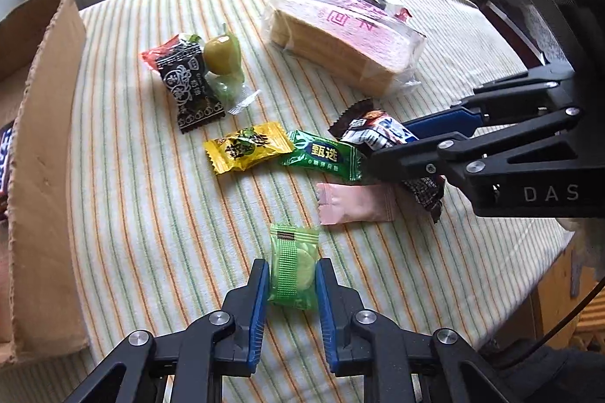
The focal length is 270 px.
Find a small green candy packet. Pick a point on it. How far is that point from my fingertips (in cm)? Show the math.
Where the fingertips would meet: at (291, 267), depth ≈ 13.1 cm
Small green candy packet: at (293, 252), depth ≈ 11.8 cm
Forward = object depth - fingertip depth = 11.8 - 13.1 = -1.3 cm
Right of the fingertips ≈ 0.1 cm
Down from the fingertips ≈ -1.0 cm
Total distance = √(forward² + right² + down²) = √((-1.3)² + 0.1² + (-1.0)²) = 1.6 cm
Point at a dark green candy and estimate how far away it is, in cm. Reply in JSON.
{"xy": [326, 157], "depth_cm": 15.5}
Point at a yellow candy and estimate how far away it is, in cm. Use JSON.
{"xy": [247, 148], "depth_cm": 14.7}
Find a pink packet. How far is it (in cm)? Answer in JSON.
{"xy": [354, 202], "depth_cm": 15.7}
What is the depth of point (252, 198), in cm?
14.8
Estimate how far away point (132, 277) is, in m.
0.120
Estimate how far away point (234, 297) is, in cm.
9.1
